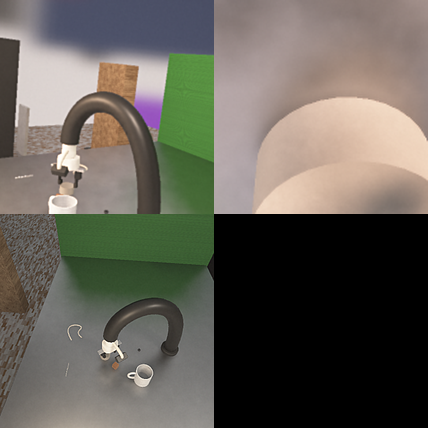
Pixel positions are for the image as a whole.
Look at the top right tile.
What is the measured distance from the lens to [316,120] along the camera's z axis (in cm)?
12.5

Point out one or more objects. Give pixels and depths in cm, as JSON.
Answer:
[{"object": "cap", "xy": [345, 202], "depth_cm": 11.7}]

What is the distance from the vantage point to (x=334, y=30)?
4.74 inches

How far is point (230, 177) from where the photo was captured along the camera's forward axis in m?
0.15

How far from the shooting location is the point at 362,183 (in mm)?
114

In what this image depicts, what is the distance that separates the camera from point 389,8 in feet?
0.39

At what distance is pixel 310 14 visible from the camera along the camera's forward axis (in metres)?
0.12

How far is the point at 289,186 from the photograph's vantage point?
11.3 cm
